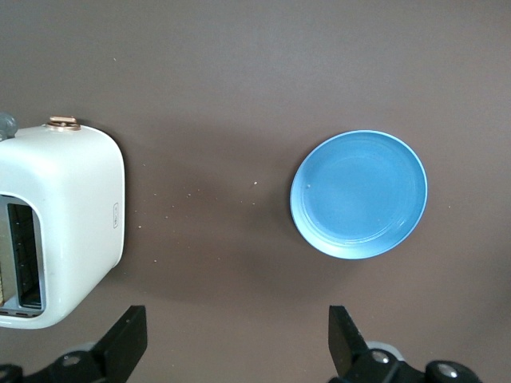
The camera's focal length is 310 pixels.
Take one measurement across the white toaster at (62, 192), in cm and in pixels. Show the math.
True size ≈ 24.8 cm
Edges: (62, 120), (62, 319)
Size in the image = 319 - 120 = 199 px
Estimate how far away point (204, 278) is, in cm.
52.3
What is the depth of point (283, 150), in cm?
45.5
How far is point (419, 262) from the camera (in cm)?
51.1
